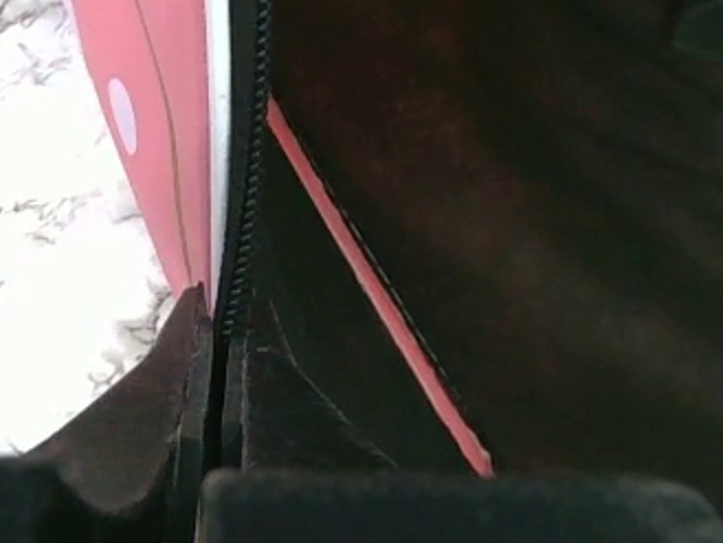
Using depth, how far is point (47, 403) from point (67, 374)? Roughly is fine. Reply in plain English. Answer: The straight-line distance between point (47, 403) and point (67, 374) is 14 millimeters.
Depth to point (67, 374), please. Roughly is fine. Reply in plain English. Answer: Point (67, 374) sits 337 millimeters from the camera.
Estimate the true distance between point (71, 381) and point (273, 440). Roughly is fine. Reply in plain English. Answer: As the crow flies, point (71, 381) to point (273, 440) is 276 millimeters.
